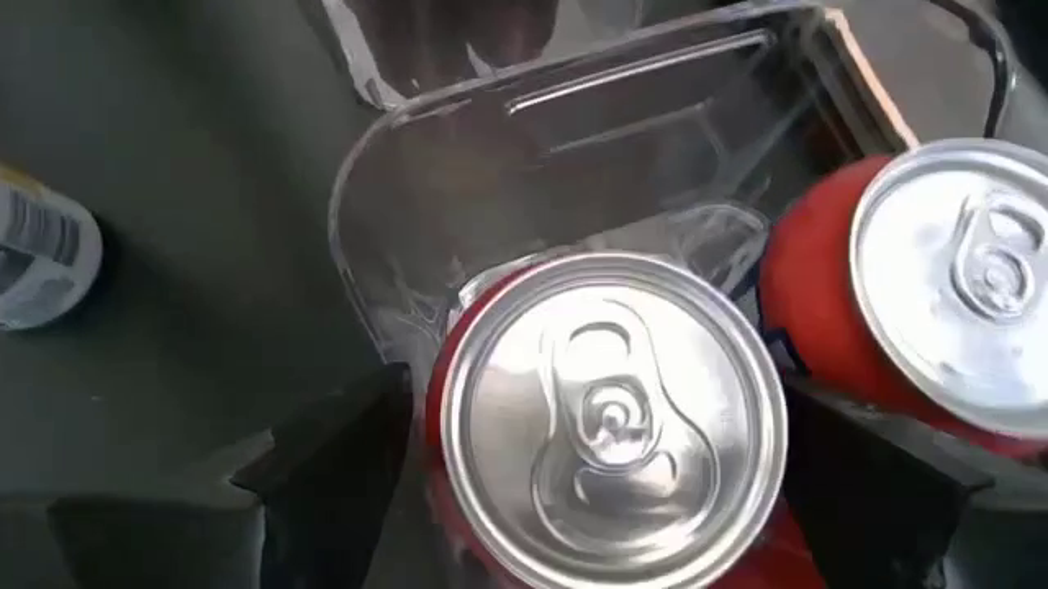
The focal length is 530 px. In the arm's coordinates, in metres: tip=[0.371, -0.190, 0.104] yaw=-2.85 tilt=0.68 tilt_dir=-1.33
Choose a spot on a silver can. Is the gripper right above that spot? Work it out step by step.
Silver can: at (609, 390)
Where the gripper would land: (584, 388)
Gap right in the image ≈ 0.001 m
Gap up in the image ≈ -0.004 m
Image right, in the arm's axes = (cos(yaw), sin(yaw)) = (cos(-2.85), sin(-2.85)) = (-0.958, -0.287)
Image up, in the arm's axes = (-sin(yaw), cos(yaw)) = (0.287, -0.958)
Move = gap right × image right + gap up × image up = 0.001 × (-0.958, -0.287) + (-0.004) × (0.287, -0.958) = (-0.002, 0.004) m
Target = tip + move = (0.371, -0.190) + (-0.002, 0.004) = (0.369, -0.186) m
Length of the move = √((-0.002)² + 0.004²) = 0.004 m
Lined up (within 0.02 m)? 0.004 < 0.02, so yes
